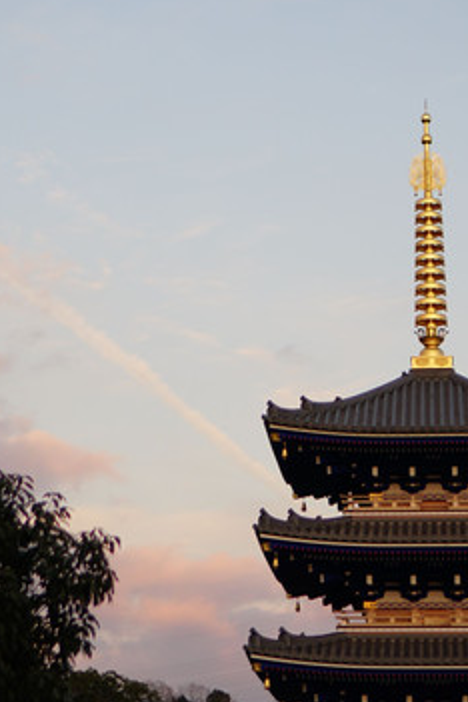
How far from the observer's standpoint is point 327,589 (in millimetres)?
43561

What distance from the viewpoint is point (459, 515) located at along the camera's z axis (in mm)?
42323

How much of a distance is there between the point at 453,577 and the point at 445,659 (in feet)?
7.65

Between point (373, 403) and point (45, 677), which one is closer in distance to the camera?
point (45, 677)

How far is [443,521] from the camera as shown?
42301 millimetres

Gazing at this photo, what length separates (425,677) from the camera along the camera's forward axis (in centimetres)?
3998

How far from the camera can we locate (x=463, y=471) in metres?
42.8

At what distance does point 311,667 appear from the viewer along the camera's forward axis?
4082cm

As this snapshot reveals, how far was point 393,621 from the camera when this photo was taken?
42.1 metres

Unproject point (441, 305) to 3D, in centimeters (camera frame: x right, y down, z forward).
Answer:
(620, -138, 4700)

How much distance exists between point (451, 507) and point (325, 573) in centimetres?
384

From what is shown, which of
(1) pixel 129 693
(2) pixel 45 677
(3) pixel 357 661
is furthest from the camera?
(1) pixel 129 693

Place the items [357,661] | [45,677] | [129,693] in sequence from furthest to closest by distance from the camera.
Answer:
[129,693] → [357,661] → [45,677]

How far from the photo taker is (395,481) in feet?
142

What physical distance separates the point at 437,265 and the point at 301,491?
795 centimetres

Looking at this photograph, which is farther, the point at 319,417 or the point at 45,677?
the point at 319,417

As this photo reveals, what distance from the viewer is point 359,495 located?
43794 mm

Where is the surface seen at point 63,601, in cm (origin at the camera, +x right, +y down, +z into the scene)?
(-294, 428, 2729)

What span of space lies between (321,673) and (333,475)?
558 cm

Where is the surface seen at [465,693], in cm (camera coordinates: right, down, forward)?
(586, 865, 4046)

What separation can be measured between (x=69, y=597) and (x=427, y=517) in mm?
17124

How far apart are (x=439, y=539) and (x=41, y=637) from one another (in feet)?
52.4

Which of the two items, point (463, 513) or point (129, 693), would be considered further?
point (129, 693)
